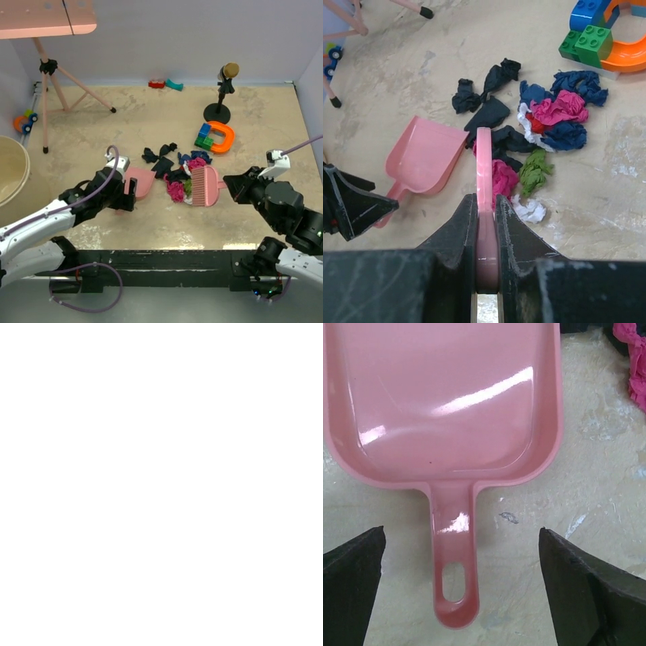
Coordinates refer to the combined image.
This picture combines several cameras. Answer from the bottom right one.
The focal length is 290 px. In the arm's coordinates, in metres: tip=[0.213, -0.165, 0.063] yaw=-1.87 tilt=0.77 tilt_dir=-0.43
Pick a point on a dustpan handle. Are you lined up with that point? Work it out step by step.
Dustpan handle: pixel (456, 559)
Spot straight below the gripper: (457, 524)
Offset right in the picture ≈ -0.001 m
Offset up in the picture ≈ -0.021 m
Picture right, in the arm's axes = (cos(yaw), sin(yaw)) = (cos(-1.87), sin(-1.87)) = (-0.295, -0.956)
Picture up, in the arm's axes = (-sin(yaw), cos(yaw)) = (0.956, -0.295)
Move = offset right × picture right + offset up × picture up = -0.001 × (-0.295, -0.956) + (-0.021) × (0.956, -0.295) = (-0.020, 0.007) m
Goal = tip + move = (0.213, -0.165) + (-0.020, 0.007) = (0.193, -0.158) m
Length of the move = √((-0.020)² + 0.007²) = 0.021 m
Lined up (within 0.02 m)? 0.021 ≥ 0.02, so no
